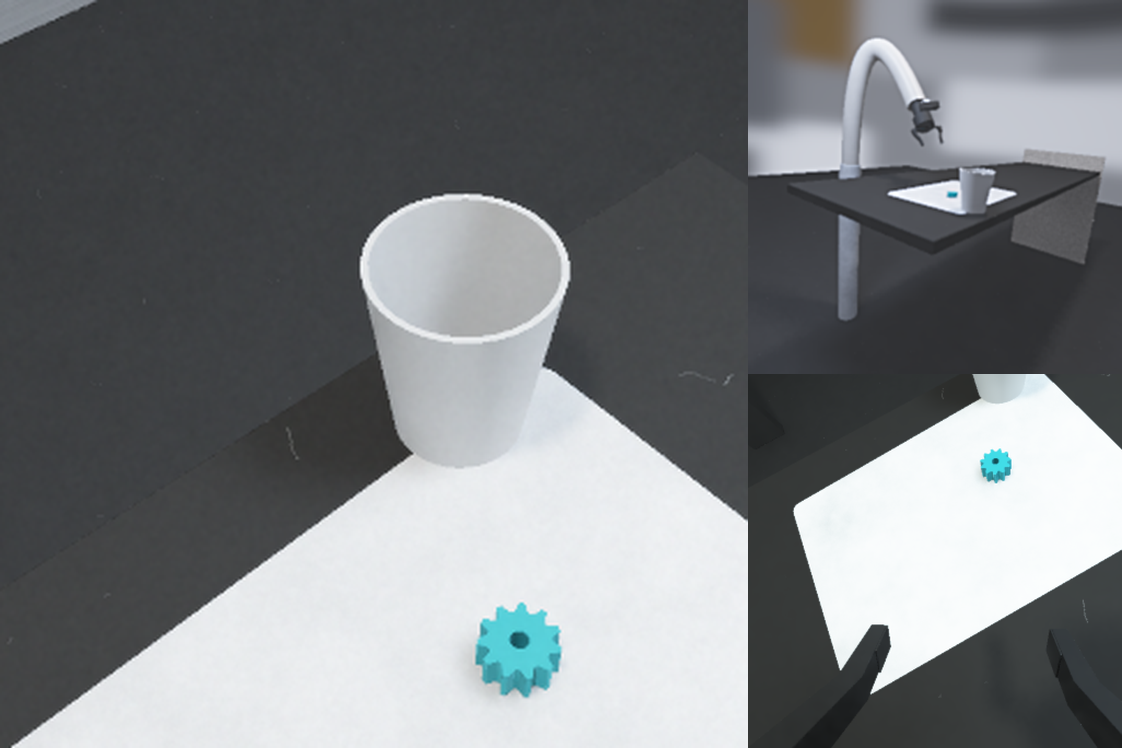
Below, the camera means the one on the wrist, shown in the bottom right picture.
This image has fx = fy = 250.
remaining stroke from the jaw tips to the gear: 8.2 inches
the gear left-right relation to gripper: right
EE-frame vertical error the gear: 1.9 inches up
